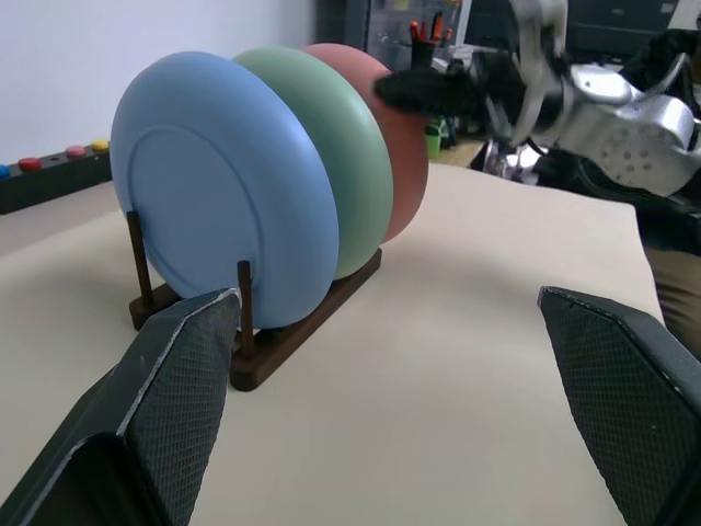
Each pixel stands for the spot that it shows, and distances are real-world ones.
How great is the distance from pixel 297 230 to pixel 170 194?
0.298 ft

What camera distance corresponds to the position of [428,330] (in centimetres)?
34.8

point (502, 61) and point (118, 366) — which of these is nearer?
point (118, 366)

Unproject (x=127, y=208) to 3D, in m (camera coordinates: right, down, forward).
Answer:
(-0.154, -0.039, 0.294)

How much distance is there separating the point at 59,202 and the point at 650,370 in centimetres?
57.4

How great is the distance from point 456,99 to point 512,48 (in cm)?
4.8

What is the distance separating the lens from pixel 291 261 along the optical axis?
242mm

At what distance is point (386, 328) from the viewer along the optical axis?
0.346 m

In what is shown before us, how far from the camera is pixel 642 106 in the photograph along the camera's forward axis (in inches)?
12.51

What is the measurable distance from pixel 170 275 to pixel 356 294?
0.511ft

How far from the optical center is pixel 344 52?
320 mm

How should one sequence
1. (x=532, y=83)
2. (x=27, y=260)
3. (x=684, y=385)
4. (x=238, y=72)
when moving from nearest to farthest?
(x=684, y=385)
(x=238, y=72)
(x=532, y=83)
(x=27, y=260)

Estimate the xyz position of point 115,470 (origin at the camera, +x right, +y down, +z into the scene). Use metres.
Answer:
(-0.032, 0.028, 0.057)

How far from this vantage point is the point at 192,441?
0.239 ft

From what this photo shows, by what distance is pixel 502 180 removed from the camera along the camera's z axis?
27.27 inches

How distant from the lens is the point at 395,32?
1.136 m

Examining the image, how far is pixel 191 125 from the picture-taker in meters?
0.227

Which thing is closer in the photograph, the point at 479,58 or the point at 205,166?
the point at 205,166

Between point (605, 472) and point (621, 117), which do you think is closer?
point (605, 472)

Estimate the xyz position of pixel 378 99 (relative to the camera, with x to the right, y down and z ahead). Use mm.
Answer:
(20, -122, 314)

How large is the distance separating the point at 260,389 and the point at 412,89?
22.9 centimetres

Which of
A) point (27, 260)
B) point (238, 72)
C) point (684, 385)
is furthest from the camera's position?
point (27, 260)

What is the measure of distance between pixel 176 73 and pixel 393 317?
0.235 m
